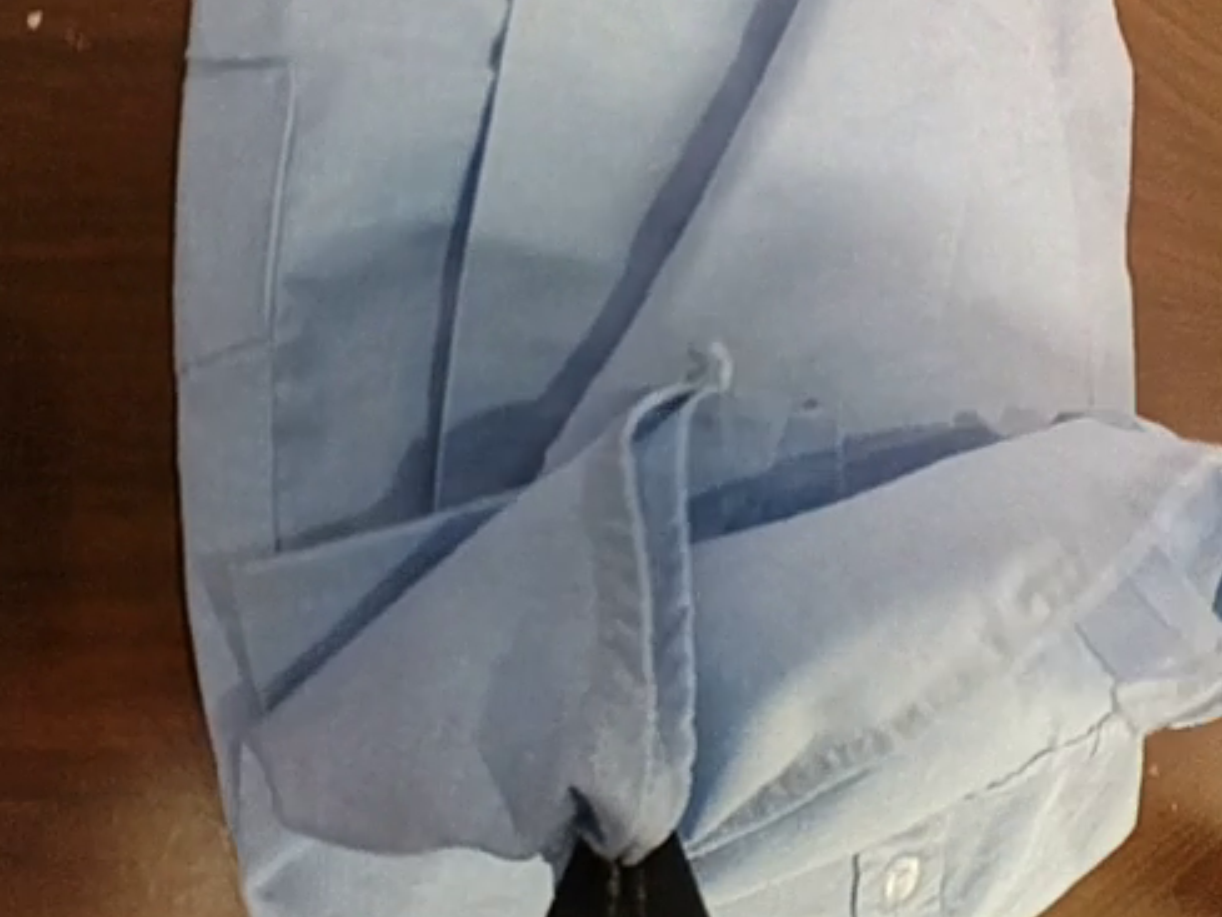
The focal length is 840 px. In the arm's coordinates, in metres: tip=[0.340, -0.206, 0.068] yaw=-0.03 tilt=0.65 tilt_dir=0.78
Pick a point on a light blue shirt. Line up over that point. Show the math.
Light blue shirt: pixel (511, 436)
Spot straight below the gripper: (471, 712)
Gap right in the image ≈ 0.004 m
Gap up in the image ≈ 0.051 m
Image right, in the arm's axes = (cos(yaw), sin(yaw)) = (cos(-0.03), sin(-0.03)) = (1.000, -0.030)
Image up, in the arm's axes = (-sin(yaw), cos(yaw)) = (0.030, 1.000)
Move = gap right · image right + gap up · image up = 0.004 · (1.000, -0.030) + 0.051 · (0.030, 1.000) = (0.006, 0.051) m
Goal = tip + move = (0.340, -0.206) + (0.006, 0.051) = (0.346, -0.155) m
Length of the move = √(0.006² + 0.051²) = 0.051 m
Lined up already (within 0.02 m)? 0.051 ≥ 0.02, so no
